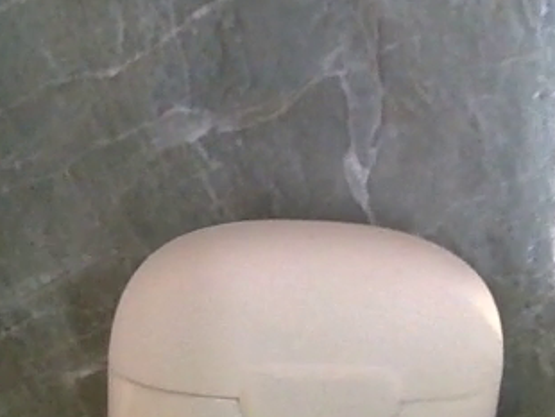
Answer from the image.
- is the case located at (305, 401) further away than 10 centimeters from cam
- Nope.
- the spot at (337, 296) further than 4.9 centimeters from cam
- Yep.
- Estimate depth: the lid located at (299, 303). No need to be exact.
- About 8 centimeters.
